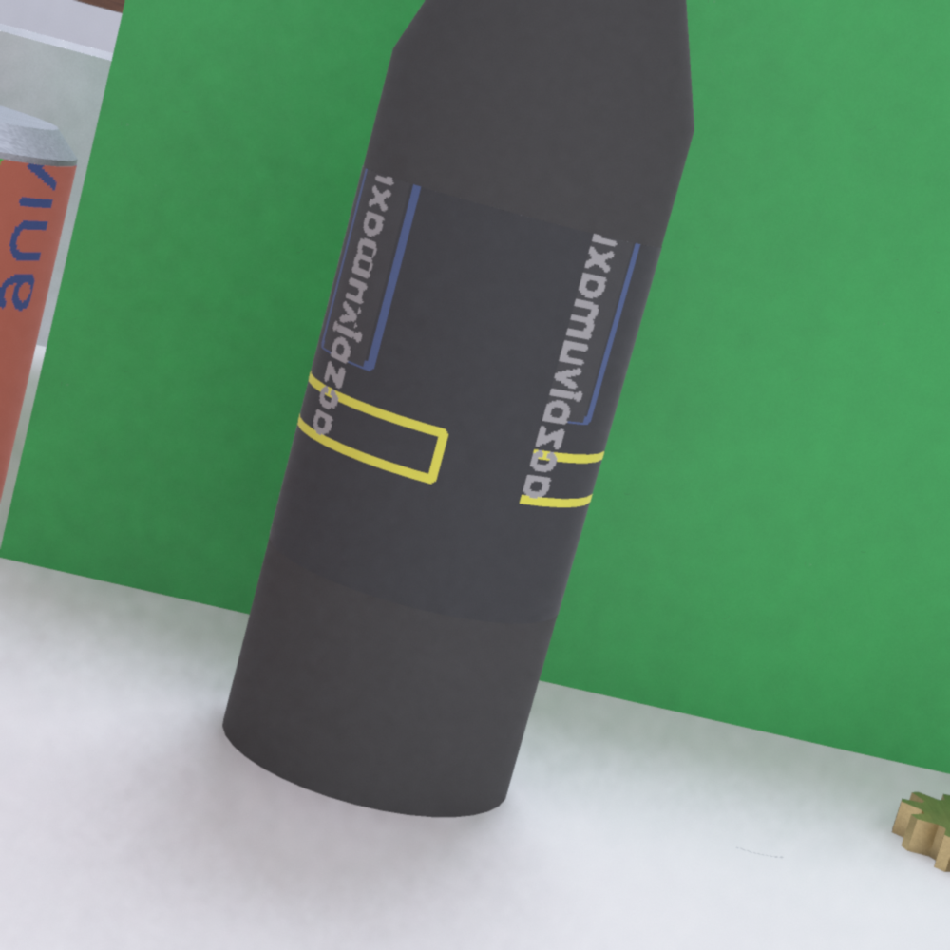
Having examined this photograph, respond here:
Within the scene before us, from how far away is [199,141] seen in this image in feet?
1.475

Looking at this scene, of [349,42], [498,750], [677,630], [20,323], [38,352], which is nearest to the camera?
[20,323]

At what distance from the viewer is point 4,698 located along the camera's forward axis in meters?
0.373

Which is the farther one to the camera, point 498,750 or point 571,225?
point 498,750

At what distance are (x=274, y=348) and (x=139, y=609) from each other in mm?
69

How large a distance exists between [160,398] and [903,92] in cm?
19.2

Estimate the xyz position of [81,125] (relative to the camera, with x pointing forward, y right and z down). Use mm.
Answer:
(750, -152, -135)

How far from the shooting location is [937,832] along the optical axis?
428mm

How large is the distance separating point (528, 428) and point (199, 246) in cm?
13.1

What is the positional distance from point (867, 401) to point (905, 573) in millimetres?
46

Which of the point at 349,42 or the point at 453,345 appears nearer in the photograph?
the point at 453,345

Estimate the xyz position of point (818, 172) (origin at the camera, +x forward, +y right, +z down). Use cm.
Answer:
(46.6, 8.3, -7.3)

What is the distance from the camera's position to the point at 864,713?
49.5 cm

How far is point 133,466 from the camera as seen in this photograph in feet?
1.521

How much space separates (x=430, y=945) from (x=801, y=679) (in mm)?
201

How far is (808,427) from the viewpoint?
478 millimetres

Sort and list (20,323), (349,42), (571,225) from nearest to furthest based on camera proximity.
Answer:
(20,323), (571,225), (349,42)

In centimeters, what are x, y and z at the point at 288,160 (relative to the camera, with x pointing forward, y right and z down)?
(45.3, -4.4, -7.4)

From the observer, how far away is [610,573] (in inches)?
18.94

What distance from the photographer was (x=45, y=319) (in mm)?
766

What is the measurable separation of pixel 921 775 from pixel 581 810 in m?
0.132

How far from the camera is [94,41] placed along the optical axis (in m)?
4.485
